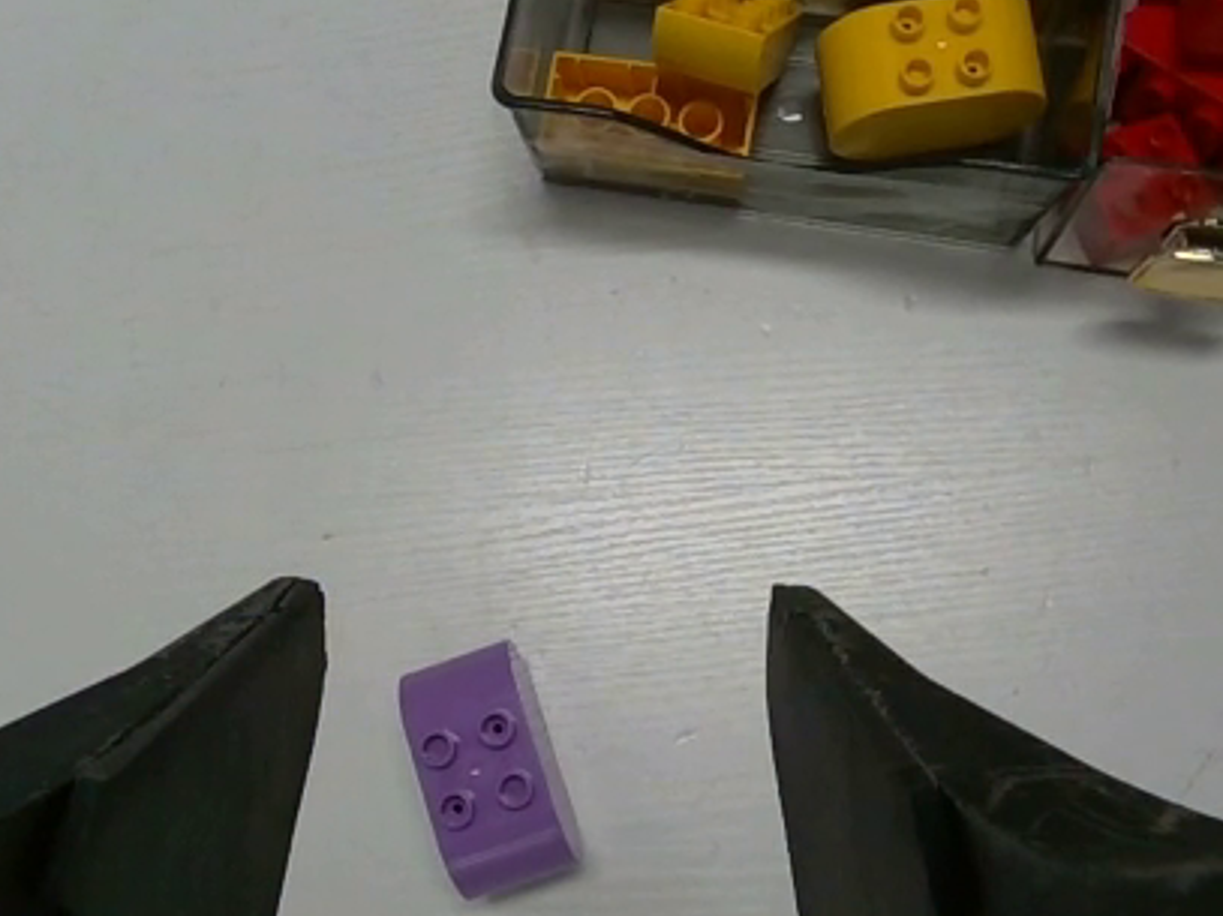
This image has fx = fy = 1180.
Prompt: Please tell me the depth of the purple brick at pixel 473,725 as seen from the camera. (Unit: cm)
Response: Approx. 30.5 cm.

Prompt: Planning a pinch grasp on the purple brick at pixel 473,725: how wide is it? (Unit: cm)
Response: Approx. 3.5 cm.

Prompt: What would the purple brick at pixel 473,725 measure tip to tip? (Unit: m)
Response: Approx. 0.059 m.

